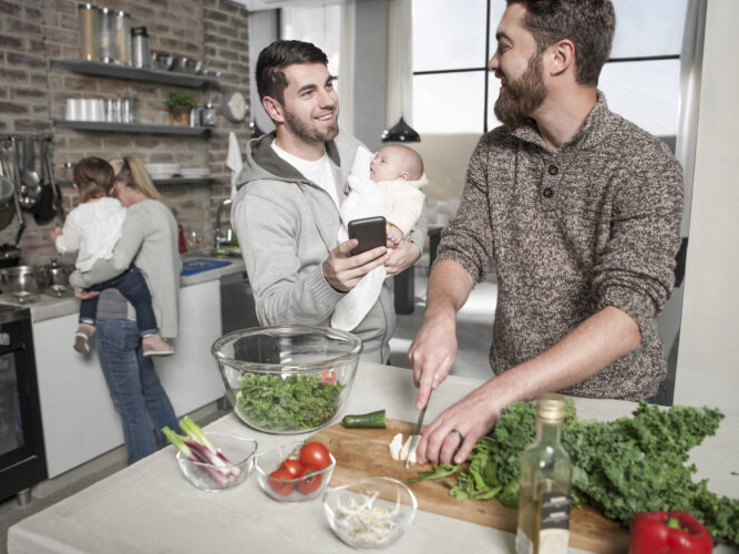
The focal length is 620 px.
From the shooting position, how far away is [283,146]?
205 centimetres

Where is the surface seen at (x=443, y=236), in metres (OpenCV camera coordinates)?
(0.21, -0.12, 1.79)

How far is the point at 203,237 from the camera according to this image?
479 cm

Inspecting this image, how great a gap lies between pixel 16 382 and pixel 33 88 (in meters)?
1.66

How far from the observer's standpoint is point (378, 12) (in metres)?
7.40

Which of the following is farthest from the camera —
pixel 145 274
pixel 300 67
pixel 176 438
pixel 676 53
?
pixel 676 53

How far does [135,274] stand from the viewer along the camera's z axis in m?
2.99

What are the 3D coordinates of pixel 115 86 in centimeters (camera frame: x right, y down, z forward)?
(-161, -120, 392)

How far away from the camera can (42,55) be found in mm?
3413

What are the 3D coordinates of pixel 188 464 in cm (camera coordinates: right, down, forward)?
(-32, 34, 111)

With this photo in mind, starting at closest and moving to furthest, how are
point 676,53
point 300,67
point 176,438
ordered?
point 176,438
point 300,67
point 676,53

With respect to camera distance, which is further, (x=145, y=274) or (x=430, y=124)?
(x=430, y=124)

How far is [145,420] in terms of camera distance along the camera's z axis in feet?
9.91

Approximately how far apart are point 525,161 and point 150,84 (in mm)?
3309

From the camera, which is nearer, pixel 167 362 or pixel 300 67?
pixel 300 67

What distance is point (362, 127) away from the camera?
25.0ft

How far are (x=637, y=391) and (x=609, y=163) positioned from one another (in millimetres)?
564

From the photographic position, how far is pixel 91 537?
95 cm

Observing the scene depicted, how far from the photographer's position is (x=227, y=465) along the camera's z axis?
3.64 ft

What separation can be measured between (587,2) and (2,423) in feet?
9.15

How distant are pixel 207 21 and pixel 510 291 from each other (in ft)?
12.5

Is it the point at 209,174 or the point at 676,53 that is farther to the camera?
the point at 676,53

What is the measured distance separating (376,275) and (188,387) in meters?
2.24
